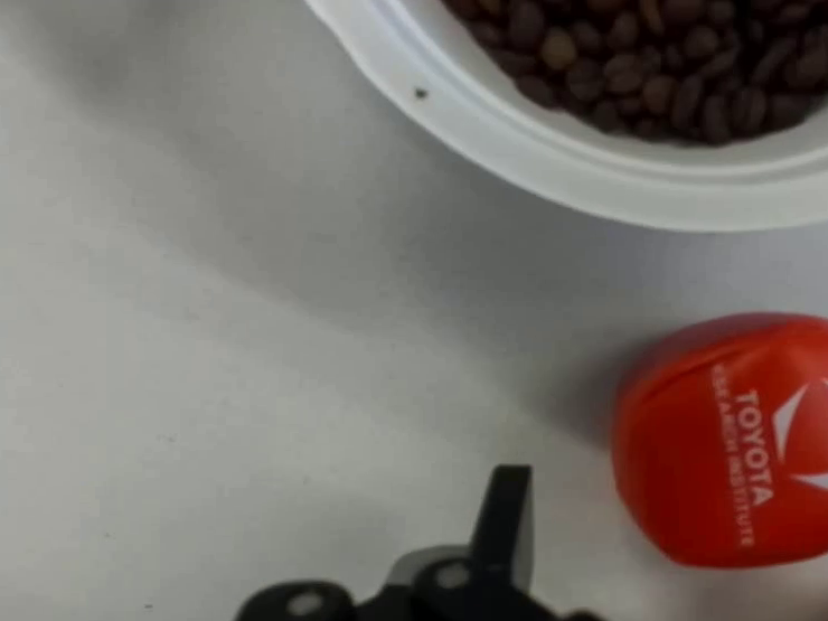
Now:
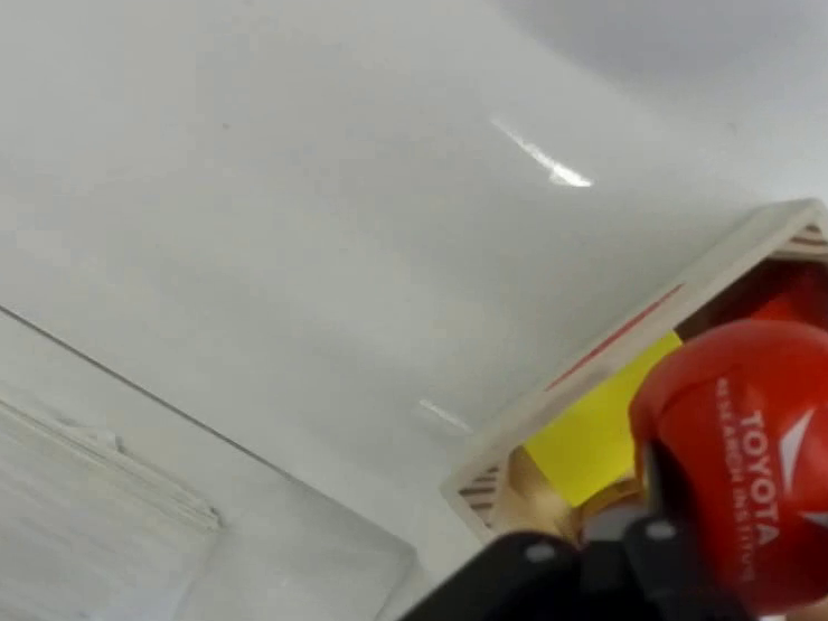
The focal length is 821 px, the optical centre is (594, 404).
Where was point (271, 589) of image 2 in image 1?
out of view
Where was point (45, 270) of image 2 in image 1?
out of view
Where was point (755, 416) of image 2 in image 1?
moved
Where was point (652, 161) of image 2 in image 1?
hidden
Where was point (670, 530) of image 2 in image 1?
on the gripper
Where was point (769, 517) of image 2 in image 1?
moved
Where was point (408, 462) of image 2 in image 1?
out of view
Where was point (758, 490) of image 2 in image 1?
moved
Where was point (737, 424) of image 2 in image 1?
moved
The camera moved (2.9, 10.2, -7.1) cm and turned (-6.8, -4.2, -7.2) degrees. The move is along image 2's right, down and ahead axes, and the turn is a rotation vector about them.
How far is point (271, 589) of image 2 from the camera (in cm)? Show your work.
In image 1: out of view, so can't triangulate
Depth ≈ 30.9 cm
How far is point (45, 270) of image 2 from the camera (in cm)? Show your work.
In image 1: out of view, so can't triangulate
Depth ≈ 28.3 cm
